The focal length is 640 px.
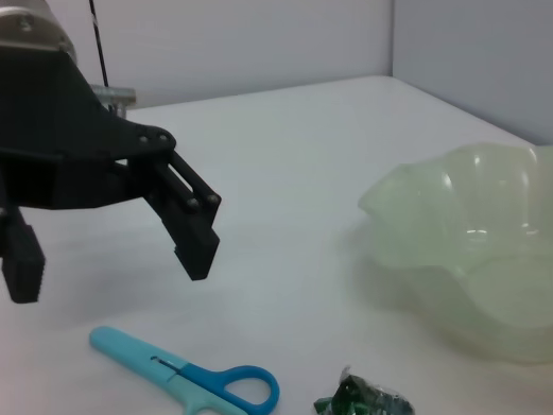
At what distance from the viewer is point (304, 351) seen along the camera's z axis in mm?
350

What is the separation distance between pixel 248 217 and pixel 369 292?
0.134 metres

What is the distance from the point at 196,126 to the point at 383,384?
0.428m

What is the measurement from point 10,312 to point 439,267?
258mm

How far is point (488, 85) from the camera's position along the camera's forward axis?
66.1cm

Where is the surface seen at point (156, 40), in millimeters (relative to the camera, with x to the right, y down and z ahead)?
(-138, -192, 748)

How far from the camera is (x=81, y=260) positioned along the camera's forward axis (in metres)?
0.446

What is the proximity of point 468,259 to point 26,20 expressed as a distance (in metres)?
0.298

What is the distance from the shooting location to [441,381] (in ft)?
1.069

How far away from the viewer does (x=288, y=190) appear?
0.538 m

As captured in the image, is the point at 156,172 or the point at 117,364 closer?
the point at 156,172

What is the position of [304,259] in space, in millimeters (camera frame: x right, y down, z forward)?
(19, 36, 437)

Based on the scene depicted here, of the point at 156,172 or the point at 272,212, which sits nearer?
the point at 156,172

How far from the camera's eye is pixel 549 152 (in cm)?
44.8

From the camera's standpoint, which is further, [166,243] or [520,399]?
[166,243]

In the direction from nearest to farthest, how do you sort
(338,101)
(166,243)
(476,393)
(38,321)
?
(476,393) < (38,321) < (166,243) < (338,101)

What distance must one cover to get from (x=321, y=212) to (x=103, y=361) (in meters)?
0.212

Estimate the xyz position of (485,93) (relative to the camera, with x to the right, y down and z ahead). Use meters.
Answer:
(0.216, -0.117, 0.669)

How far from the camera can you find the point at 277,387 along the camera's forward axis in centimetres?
31.7

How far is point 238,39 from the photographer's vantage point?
773 mm

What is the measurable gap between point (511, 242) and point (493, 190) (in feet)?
0.124

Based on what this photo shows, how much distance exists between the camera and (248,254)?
17.54 inches

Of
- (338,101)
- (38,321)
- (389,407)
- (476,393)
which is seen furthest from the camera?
(338,101)
